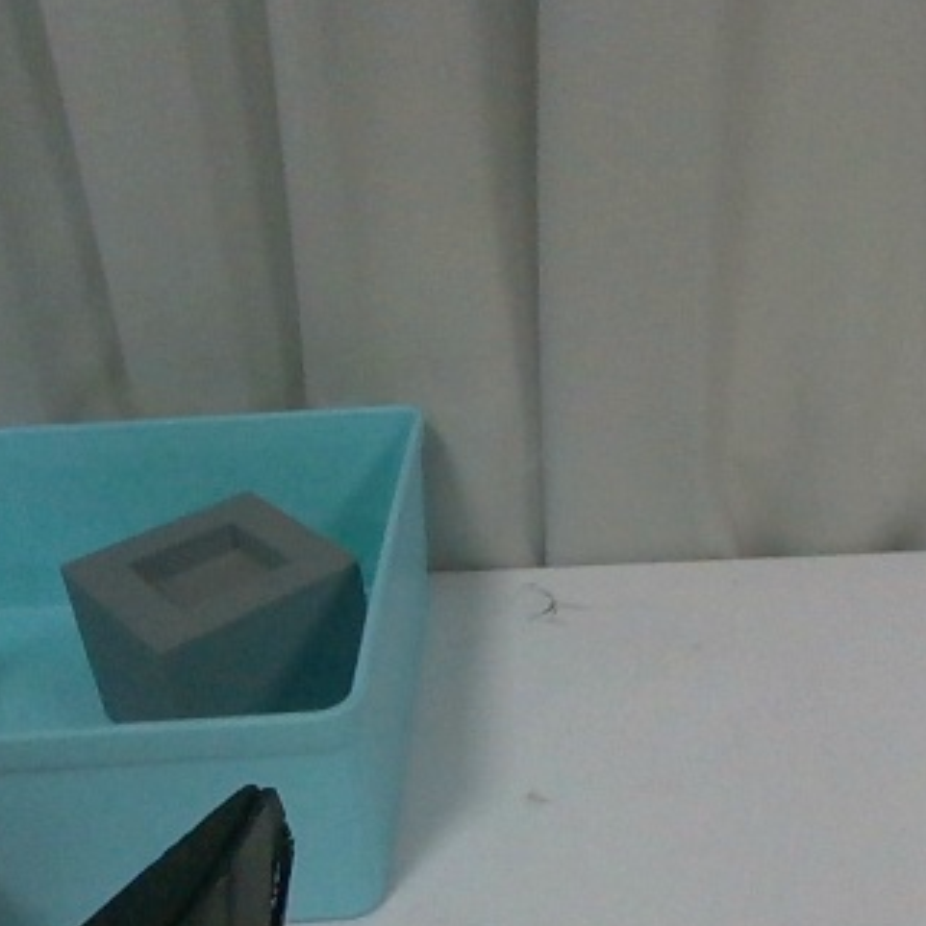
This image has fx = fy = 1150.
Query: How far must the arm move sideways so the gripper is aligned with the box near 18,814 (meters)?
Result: left by 0.202
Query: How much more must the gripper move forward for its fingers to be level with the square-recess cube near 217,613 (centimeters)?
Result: 29.4
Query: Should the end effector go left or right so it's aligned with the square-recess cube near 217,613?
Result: left
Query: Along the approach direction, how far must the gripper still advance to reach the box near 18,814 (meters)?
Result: 0.201
